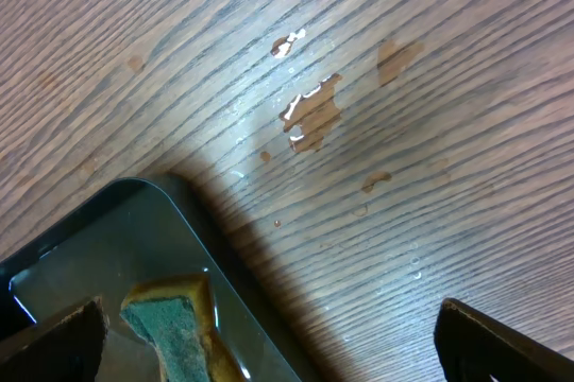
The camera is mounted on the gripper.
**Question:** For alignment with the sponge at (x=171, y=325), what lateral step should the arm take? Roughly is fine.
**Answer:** Probably 6 cm left.

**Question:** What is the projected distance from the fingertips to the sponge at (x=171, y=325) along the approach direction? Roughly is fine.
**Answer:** 9 cm or so.

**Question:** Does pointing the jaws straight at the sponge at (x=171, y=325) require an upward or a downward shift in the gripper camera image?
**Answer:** Shift down, then it points at the sponge at (x=171, y=325).

